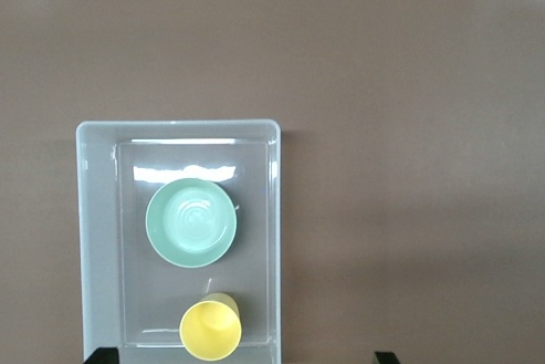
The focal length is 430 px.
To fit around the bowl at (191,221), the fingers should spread 0.127 m.
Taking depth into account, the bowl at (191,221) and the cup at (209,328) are 0.150 m apart.
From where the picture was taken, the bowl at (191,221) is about 0.614 m away.
